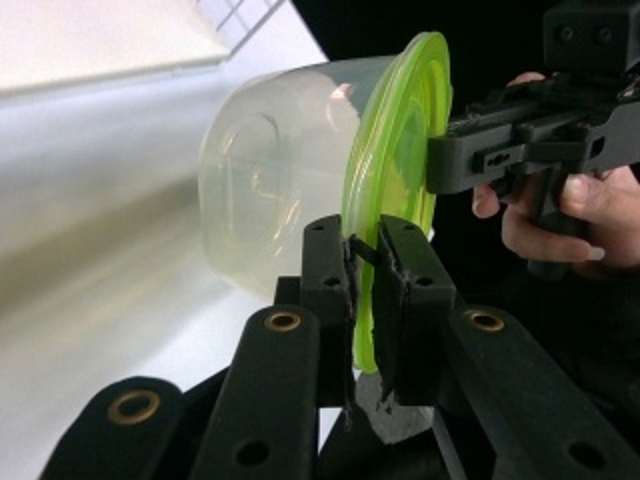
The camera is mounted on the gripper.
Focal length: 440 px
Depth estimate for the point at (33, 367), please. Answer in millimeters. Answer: Depth: 174 mm.
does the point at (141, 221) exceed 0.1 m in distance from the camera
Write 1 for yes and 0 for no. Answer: 1
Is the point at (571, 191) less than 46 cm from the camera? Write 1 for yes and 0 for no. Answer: 1
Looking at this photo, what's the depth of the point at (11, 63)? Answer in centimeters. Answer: 20.3 cm, roughly.
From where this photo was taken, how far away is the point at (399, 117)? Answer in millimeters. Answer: Roughly 117 mm from the viewpoint.
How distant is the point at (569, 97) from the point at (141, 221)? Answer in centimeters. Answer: Estimated: 22.9 cm.
